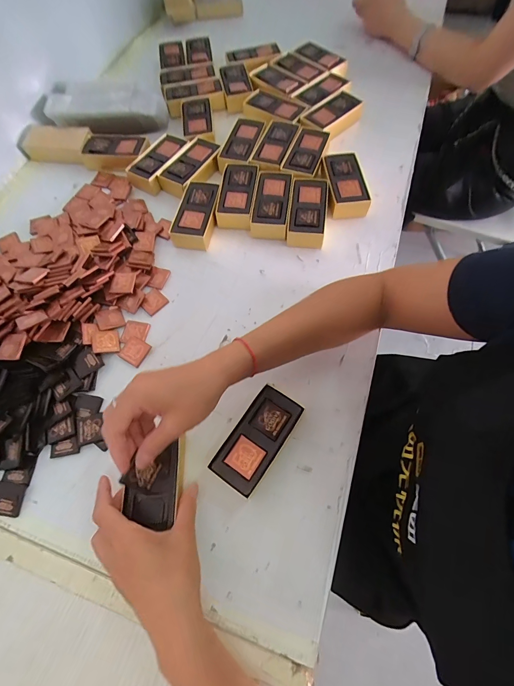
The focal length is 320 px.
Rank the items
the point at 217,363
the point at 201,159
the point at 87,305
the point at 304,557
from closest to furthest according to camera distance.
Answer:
the point at 217,363 < the point at 304,557 < the point at 87,305 < the point at 201,159

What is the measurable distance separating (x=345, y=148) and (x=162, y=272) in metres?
0.449

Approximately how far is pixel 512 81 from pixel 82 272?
91.4 centimetres

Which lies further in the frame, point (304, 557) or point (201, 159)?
point (201, 159)

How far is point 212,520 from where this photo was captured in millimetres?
343

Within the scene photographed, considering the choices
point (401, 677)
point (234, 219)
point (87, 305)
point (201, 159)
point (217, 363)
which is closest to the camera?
point (217, 363)

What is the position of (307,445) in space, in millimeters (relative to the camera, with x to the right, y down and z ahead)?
(59, 120, 370)

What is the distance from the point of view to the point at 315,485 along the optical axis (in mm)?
351

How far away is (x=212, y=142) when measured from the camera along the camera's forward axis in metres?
0.566

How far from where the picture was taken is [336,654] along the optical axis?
3.104ft

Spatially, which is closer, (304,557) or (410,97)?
(304,557)

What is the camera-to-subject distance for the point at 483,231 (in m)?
0.899

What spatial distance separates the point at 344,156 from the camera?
1.737ft

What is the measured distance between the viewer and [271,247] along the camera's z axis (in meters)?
0.494

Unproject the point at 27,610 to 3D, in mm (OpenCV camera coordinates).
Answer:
(-231, 268, 318)

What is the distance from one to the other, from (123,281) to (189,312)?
0.341 ft

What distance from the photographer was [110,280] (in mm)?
457

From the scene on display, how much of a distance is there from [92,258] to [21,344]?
0.161 metres

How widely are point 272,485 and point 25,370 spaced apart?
0.335 metres

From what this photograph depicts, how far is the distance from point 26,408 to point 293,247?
16.46 inches

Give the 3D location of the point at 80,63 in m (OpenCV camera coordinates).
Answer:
(-0.496, -0.785, 0.890)

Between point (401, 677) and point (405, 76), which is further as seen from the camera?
point (401, 677)

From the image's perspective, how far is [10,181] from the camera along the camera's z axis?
1.914 feet
